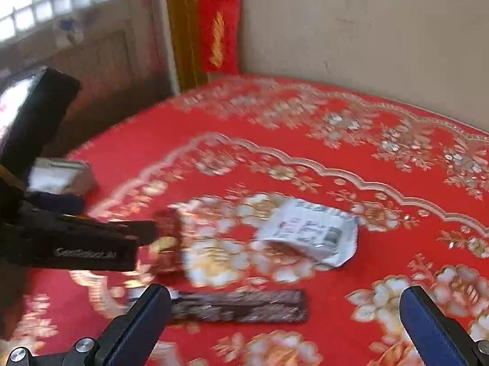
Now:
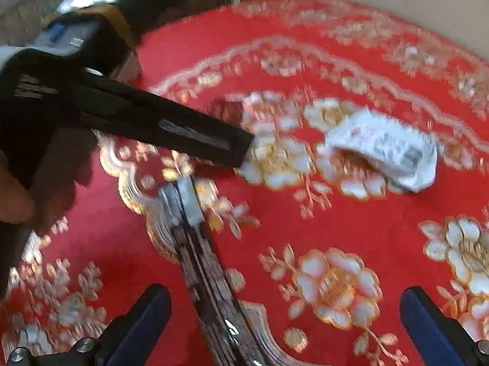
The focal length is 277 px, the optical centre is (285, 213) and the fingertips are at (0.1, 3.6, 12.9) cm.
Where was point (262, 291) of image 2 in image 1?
out of view
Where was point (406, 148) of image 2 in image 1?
[326, 231]
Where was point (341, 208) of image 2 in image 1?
[277, 294]
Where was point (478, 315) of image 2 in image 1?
[416, 358]
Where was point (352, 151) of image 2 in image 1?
[280, 242]
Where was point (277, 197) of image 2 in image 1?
[222, 294]
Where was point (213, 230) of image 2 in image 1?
[174, 330]
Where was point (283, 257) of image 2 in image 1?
[234, 342]
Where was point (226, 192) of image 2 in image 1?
[181, 295]
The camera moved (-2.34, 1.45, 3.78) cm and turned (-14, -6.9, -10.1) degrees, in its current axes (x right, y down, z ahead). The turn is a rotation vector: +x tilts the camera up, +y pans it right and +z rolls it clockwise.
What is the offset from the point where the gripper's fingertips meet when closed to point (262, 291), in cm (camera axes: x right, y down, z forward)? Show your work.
In image 1: out of view, so can't triangulate
Estimated depth ≈ 14.7 cm
Right of the camera = (x − centre x) × depth ÷ focal length = (262 − 285) × 14.7 ÷ 277 = -1.2 cm
Down from the camera = (y − centre y) × depth ÷ focal length = (291 − 213) × 14.7 ÷ 277 = 4.1 cm
Offset = (right, down, depth) − fingertips = (-1.2, 4.1, 14.7) − (0.1, 3.6, 12.9) = (-1.3, 0.5, 1.8) cm
Between the fingers? no
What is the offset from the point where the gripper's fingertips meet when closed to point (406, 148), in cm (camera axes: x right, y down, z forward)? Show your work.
In image 1: (326, 231)
Lens distortion: too large to triangulate
Estimated depth ≈ 18.2 cm
Right of the camera ≈ 8.7 cm
Down from the camera ≈ -4.7 cm
Offset = (right, down, depth) − fingertips = (8.7, -4.7, 18.2) − (0.1, 3.6, 12.9) = (8.6, -8.3, 5.3) cm
Between the fingers? no
